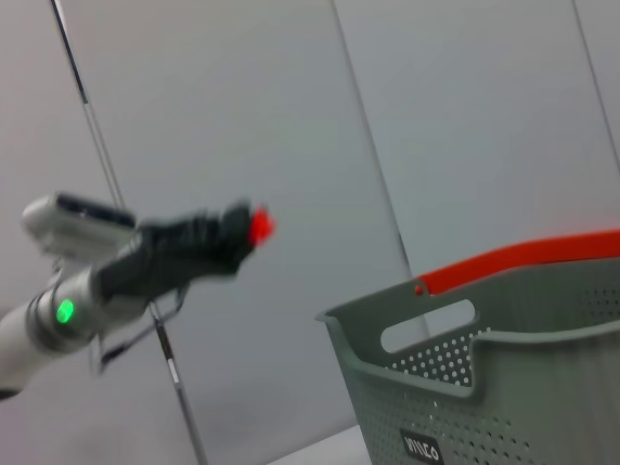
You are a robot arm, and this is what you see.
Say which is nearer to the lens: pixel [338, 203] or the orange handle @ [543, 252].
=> The orange handle @ [543, 252] is closest.
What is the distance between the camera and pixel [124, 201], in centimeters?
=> Approximately 85.9 centimeters.
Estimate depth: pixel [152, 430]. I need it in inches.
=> The depth is 33.5 inches.
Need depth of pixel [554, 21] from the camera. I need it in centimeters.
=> 61.5 centimeters.
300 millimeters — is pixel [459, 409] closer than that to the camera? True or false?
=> False
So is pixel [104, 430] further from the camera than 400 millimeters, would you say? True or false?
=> True
